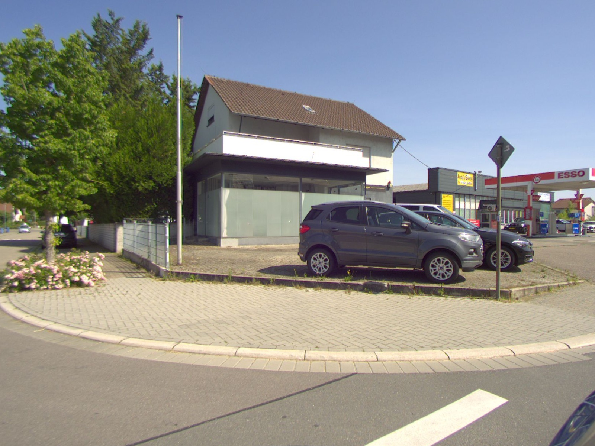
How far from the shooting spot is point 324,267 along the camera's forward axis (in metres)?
8.12

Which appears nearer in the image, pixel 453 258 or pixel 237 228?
pixel 453 258

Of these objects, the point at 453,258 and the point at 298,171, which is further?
the point at 298,171

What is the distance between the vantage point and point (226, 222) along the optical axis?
1543 centimetres

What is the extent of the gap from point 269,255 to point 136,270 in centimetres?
394

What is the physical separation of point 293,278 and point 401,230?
8.15ft

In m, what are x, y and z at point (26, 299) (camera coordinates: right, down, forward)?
(-5.25, 1.42, 7.18)

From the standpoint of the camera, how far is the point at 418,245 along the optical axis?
7.40 meters

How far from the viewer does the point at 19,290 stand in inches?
311

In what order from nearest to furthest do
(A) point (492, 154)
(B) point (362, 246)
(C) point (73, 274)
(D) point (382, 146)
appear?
(A) point (492, 154) → (B) point (362, 246) → (C) point (73, 274) → (D) point (382, 146)

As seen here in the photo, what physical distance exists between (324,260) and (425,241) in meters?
2.14

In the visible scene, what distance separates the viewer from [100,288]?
8.11m

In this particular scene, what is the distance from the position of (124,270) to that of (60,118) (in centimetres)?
453

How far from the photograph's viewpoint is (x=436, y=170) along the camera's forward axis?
3470 cm

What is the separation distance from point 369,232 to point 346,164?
9.98 m

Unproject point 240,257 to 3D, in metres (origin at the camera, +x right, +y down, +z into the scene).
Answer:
(-1.77, 1.03, 11.59)

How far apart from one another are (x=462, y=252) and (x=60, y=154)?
8950 millimetres

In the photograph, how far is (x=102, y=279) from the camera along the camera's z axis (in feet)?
30.4

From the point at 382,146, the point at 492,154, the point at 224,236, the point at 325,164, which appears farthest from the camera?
the point at 382,146

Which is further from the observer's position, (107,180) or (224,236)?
(107,180)

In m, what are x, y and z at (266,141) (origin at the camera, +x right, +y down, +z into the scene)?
(-1.38, -3.47, 16.37)

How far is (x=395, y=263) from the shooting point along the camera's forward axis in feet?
25.0

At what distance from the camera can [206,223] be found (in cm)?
2008
